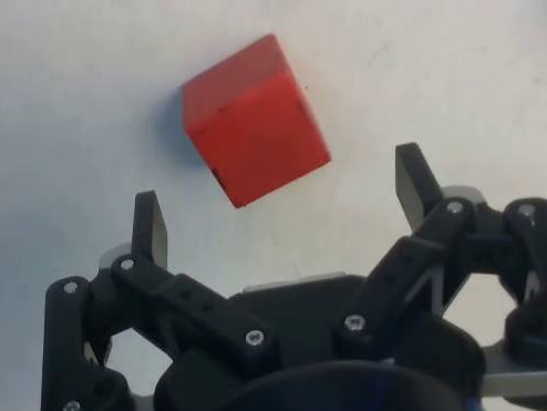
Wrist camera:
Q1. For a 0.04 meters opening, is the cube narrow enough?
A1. no

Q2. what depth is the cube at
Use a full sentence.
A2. Seen from the camera, the cube lies at a depth of 0.288 meters.

